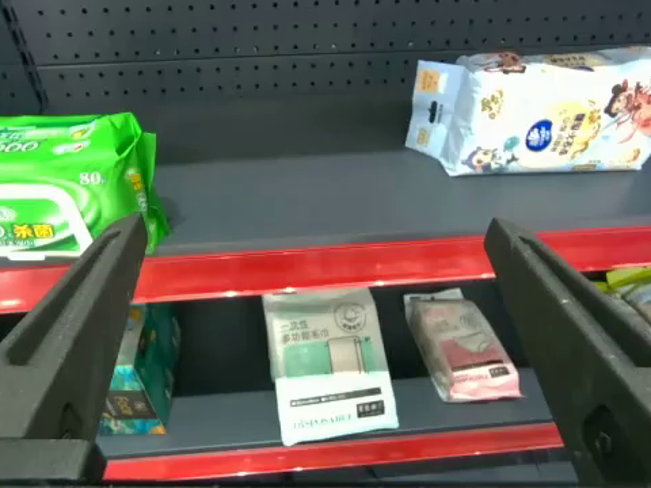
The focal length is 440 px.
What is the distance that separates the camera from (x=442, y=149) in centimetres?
48.0

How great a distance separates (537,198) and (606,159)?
91 millimetres

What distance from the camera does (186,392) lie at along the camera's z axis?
70.9 centimetres

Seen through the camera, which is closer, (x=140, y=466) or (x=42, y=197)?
(x=42, y=197)

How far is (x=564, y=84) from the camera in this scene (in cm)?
41.2

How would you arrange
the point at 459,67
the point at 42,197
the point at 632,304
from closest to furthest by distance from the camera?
1. the point at 42,197
2. the point at 459,67
3. the point at 632,304

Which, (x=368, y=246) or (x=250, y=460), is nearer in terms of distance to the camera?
(x=368, y=246)

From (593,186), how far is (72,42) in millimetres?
616

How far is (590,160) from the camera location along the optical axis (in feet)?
1.52

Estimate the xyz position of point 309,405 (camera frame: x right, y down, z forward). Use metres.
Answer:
(-0.024, 0.237, 0.643)

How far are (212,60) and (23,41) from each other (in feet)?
0.77

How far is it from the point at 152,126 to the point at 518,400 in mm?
679

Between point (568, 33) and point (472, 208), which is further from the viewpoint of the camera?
point (568, 33)

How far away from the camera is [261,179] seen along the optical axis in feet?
1.49

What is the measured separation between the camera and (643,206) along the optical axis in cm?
43.4

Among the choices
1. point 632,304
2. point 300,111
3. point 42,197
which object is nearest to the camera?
point 42,197

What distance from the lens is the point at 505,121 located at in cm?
42.4

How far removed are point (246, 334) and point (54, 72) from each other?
507mm

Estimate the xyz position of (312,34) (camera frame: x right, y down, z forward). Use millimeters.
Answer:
(-18, -266, 568)

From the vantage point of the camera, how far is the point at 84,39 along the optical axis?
1.746ft

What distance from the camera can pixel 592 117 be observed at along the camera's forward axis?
0.43 m

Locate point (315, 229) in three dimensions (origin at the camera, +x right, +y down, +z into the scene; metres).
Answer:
(-0.010, -0.012, 0.394)

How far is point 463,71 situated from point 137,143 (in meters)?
0.30
